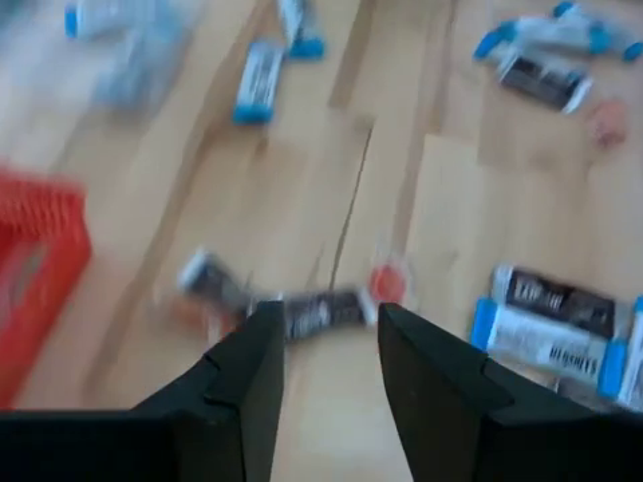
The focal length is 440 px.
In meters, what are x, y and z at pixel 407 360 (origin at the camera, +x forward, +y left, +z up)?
(0.086, -0.017, -0.023)

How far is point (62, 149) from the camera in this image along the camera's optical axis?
0.33 m

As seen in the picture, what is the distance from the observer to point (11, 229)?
28.6cm

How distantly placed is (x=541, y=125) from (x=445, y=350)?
365 millimetres

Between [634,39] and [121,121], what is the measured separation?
1.583 ft

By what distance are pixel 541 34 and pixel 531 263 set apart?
0.24 metres

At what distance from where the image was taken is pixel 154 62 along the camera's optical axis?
14.05 inches

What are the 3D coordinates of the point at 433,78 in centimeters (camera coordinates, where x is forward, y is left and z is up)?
(39.8, -10.0, 14.6)

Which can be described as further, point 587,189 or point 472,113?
point 472,113

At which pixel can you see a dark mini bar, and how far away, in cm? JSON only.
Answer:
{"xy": [316, 311], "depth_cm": 27.1}

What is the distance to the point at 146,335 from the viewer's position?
26.8cm

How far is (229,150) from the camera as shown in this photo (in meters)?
0.34

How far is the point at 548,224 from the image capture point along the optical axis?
0.34 m

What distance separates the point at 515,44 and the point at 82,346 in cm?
44.1

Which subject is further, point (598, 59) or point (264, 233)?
point (598, 59)

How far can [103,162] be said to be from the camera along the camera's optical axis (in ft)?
1.06

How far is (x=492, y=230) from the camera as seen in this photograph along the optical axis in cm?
32.8

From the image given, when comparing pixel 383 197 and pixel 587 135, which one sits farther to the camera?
pixel 587 135
